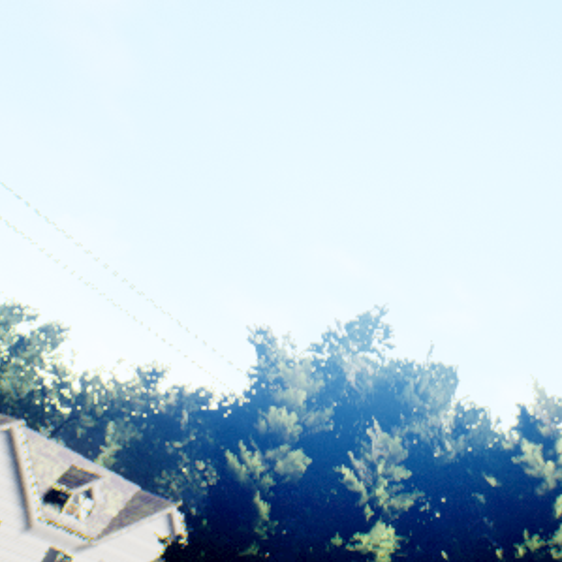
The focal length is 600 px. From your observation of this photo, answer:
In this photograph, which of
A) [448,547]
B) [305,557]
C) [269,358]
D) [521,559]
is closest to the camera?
[521,559]

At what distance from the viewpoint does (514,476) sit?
46.2ft

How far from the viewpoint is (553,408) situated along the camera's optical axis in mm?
14183

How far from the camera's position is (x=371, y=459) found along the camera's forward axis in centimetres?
1676

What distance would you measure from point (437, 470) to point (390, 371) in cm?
517

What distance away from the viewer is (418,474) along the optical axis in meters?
21.1

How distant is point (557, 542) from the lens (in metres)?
12.6

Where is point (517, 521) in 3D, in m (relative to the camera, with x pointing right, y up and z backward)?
(5.39, -5.27, -13.69)

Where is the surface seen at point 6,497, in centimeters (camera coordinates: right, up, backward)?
(-1675, -1320, -4423)

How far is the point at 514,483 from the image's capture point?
13538mm

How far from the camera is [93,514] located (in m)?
49.8

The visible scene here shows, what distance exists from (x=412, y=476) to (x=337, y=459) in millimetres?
2695

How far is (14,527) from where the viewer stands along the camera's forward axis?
44.6 metres

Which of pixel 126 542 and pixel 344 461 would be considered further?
pixel 126 542

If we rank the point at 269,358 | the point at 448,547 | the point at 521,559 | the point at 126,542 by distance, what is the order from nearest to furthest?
the point at 521,559 < the point at 448,547 < the point at 269,358 < the point at 126,542

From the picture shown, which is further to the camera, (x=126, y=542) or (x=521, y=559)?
(x=126, y=542)

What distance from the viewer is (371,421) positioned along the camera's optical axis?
70.0 ft

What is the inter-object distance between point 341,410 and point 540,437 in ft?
28.9

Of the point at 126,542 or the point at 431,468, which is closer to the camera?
the point at 431,468

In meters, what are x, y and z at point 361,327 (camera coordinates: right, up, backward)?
(3.43, -1.76, -24.29)

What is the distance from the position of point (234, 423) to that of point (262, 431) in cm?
443

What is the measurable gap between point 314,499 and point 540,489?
1044cm

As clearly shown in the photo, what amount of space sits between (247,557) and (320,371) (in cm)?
882
